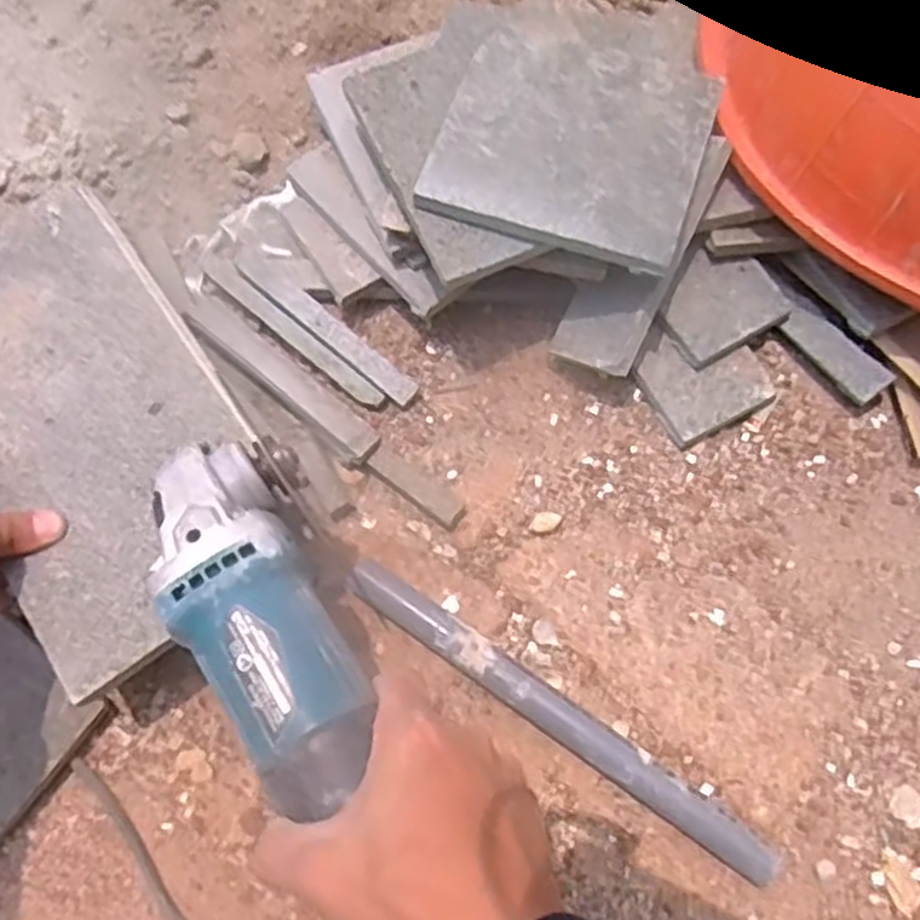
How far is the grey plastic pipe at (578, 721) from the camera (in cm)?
46.7
